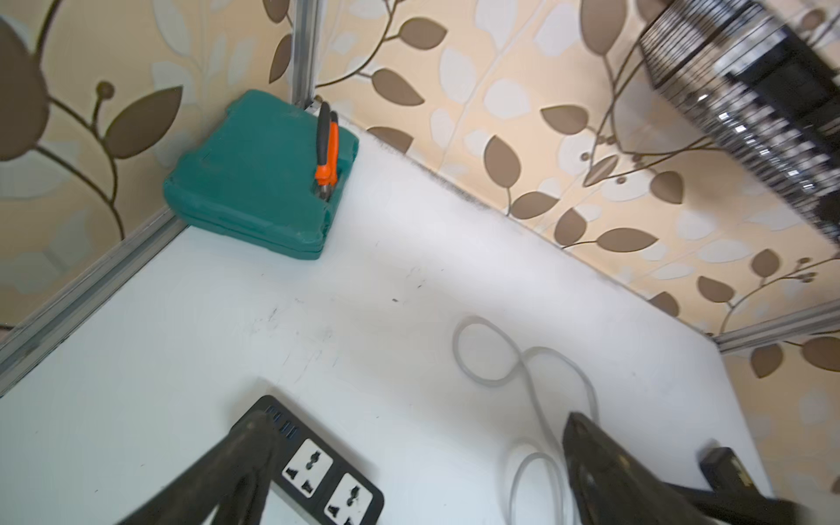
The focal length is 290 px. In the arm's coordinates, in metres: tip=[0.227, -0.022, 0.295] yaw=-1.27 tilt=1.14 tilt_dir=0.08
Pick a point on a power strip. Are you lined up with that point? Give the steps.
Power strip: at (328, 487)
Going straight down, the gripper lands at: (306, 467)
Gap right in the picture ~ 0.024 m
Gap up in the picture ~ -0.015 m
Picture right, in the arm's axes = (cos(yaw), sin(yaw)) = (cos(-1.27), sin(-1.27)) = (0.296, -0.955)
Picture up, in the arm's axes = (-sin(yaw), cos(yaw)) = (0.955, 0.296)
Move = gap right * picture right + gap up * picture up = 0.024 * (0.296, -0.955) + (-0.015) * (0.955, 0.296) = (-0.007, -0.027) m
Goal = tip + move = (0.227, -0.022) + (-0.007, -0.027) = (0.220, -0.049) m
Distance to move = sqrt((-0.007)**2 + (-0.027)**2) = 0.028 m
Lined up (within 0.02 m)? 0.028 >= 0.02, so no
